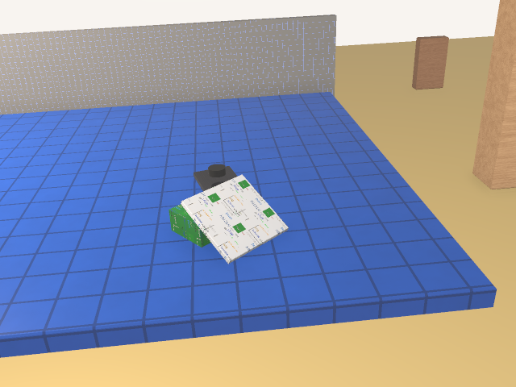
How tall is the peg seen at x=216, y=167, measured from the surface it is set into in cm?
1.2 cm
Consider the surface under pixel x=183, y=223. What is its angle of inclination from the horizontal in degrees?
90°
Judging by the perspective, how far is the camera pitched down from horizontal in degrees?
27°
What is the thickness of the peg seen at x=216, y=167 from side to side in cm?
3.0 cm
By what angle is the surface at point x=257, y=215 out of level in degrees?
31°
